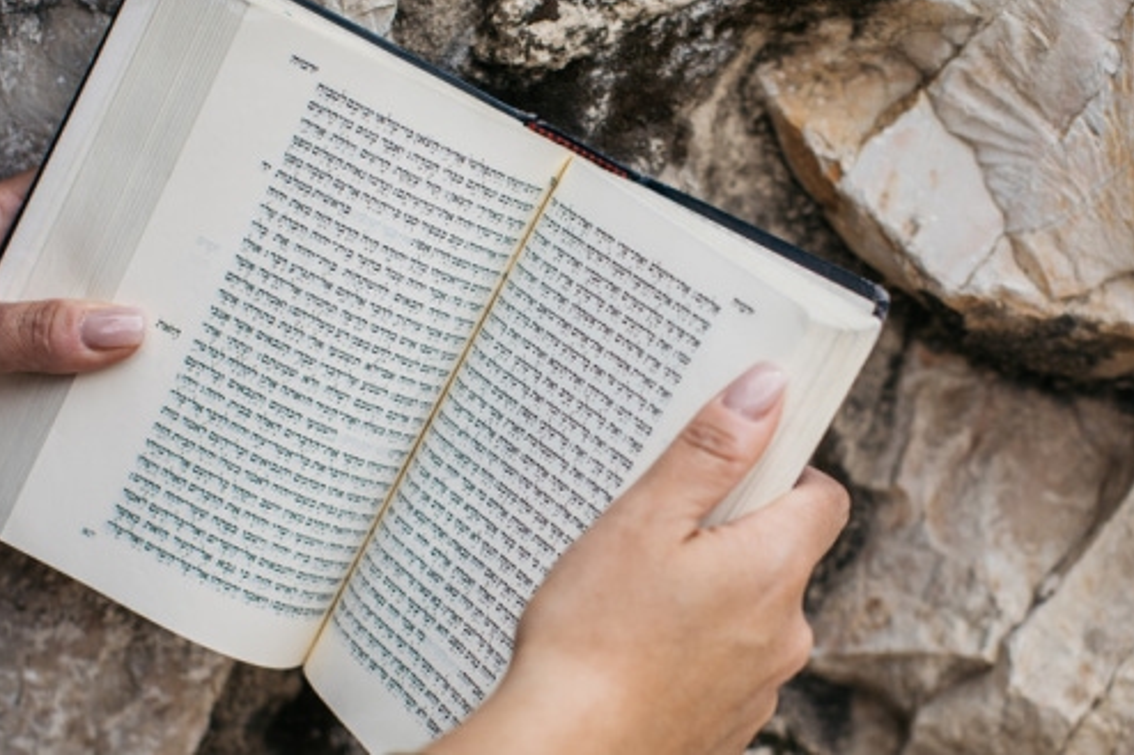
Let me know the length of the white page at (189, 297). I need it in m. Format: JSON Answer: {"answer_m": 0.192}
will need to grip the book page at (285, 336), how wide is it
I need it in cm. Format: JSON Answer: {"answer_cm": 10.4}
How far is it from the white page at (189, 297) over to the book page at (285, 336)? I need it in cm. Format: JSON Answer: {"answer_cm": 3.4}
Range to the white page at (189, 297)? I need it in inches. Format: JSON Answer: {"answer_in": 25.7}
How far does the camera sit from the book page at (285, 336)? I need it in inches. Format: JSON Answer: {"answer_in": 25.6}
